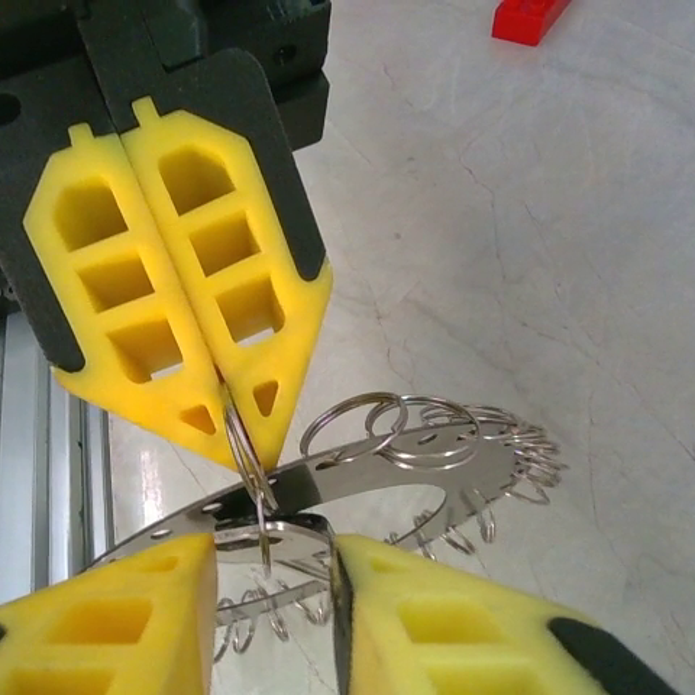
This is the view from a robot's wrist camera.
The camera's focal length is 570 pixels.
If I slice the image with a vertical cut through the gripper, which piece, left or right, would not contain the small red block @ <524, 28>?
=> Left
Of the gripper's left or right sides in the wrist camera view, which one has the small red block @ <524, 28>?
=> Right
